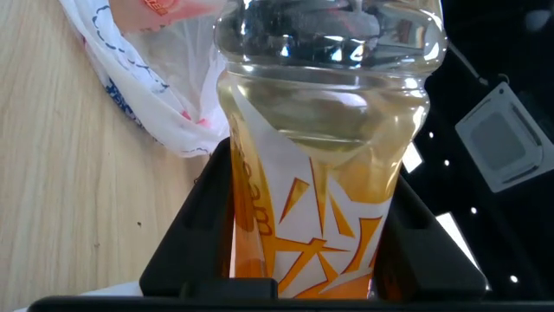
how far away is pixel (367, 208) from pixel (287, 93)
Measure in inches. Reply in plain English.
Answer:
Pixel (287, 93) and pixel (367, 208) are 1.5 in apart.
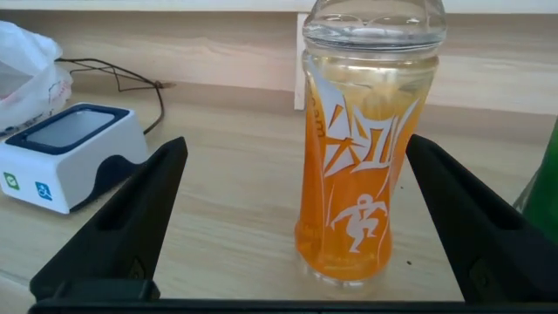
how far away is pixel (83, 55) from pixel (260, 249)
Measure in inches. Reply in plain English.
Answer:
Pixel (260, 249) and pixel (83, 55) are 31.3 in apart.
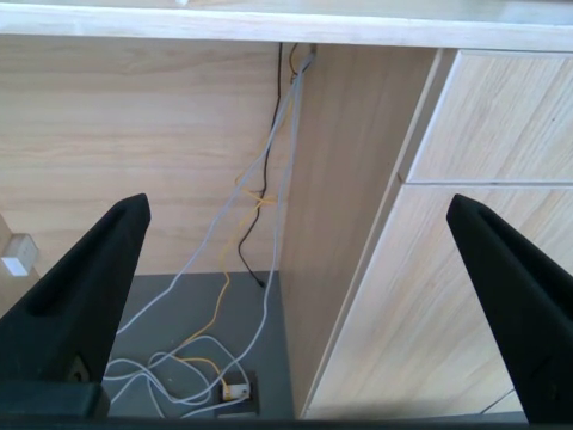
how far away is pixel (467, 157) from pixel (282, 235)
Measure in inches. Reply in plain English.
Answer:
Pixel (282, 235) and pixel (467, 157) are 31.9 in apart.
